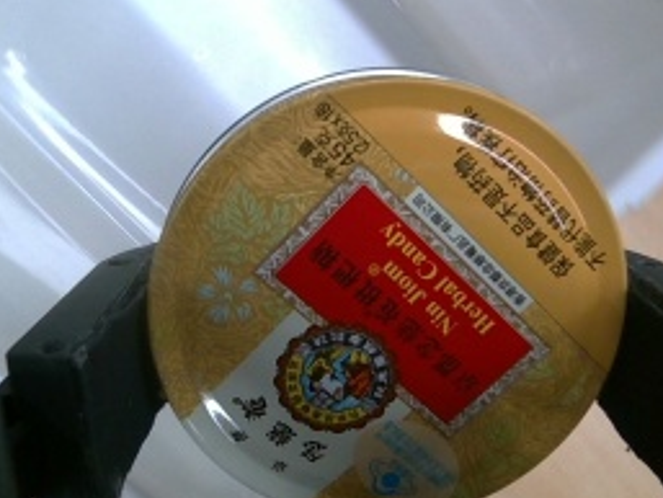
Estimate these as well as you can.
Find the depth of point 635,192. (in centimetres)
12.5 cm
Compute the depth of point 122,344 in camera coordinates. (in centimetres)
7.5 cm
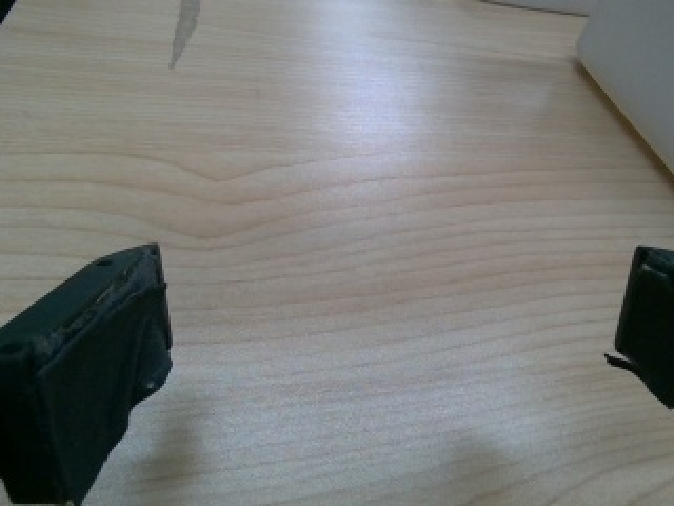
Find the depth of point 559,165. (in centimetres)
18.2 cm
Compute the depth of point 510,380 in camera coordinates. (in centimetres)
11.9 cm
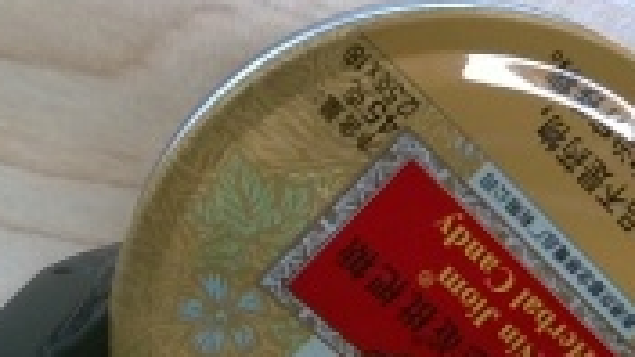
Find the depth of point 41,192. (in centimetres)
10.8 cm
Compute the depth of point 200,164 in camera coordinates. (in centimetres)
7.5 cm
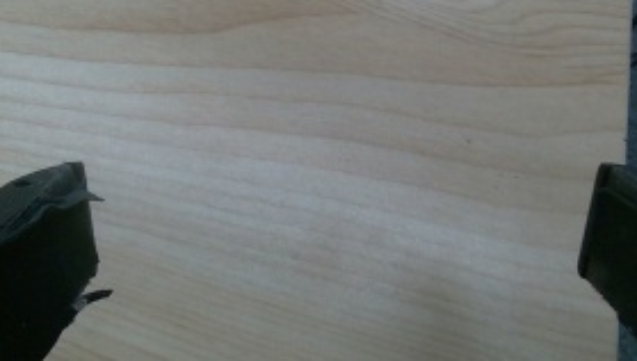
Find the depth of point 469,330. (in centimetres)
12.8 cm
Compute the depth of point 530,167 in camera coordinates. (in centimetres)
14.3 cm
